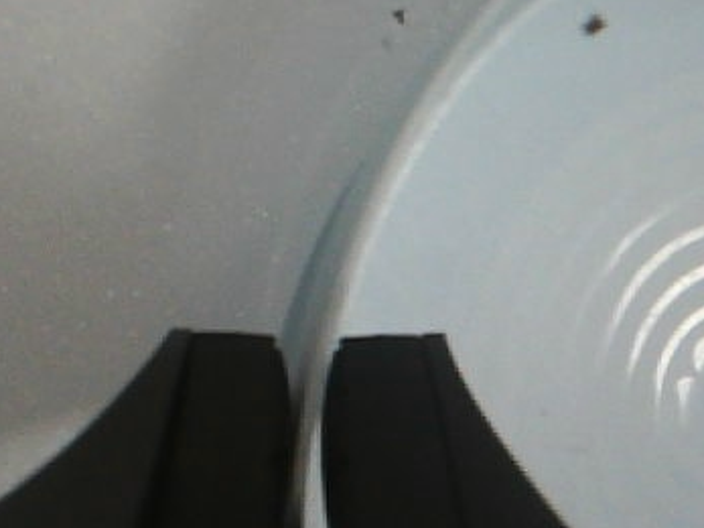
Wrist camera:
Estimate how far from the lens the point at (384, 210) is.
14.4 centimetres
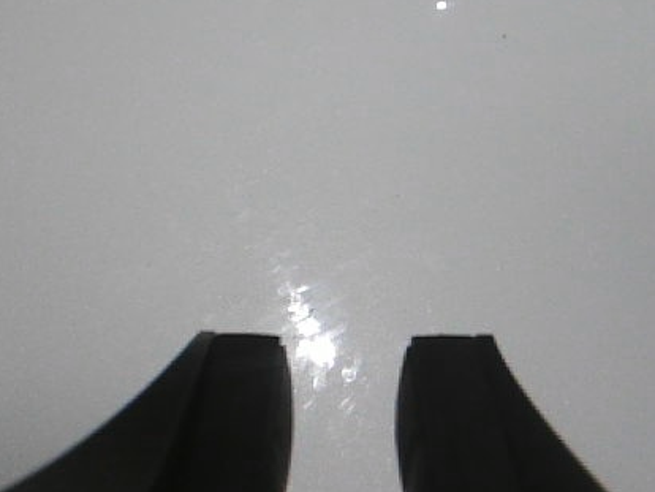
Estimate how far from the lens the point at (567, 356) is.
39.4 centimetres
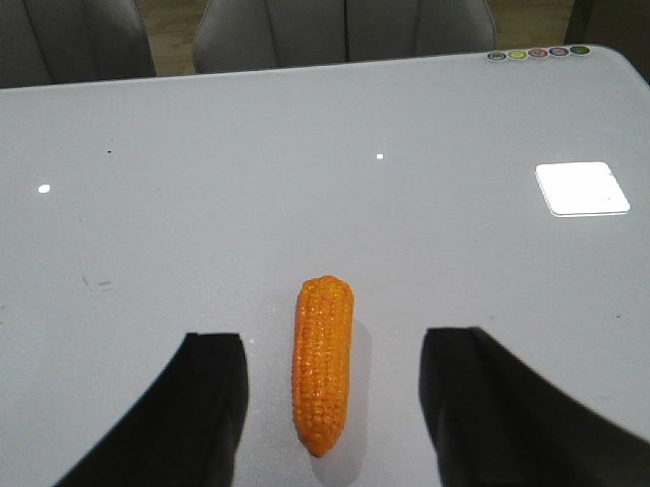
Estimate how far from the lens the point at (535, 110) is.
61.8 centimetres
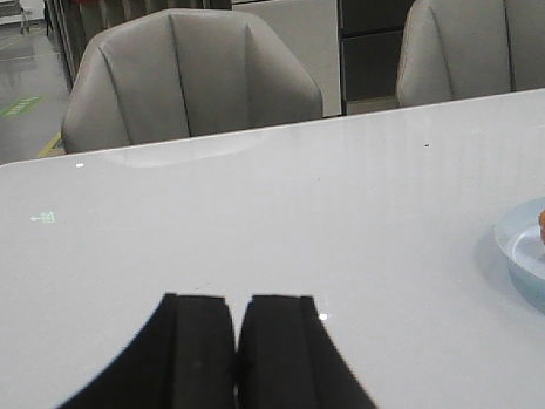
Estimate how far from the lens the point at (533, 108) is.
84.4 centimetres
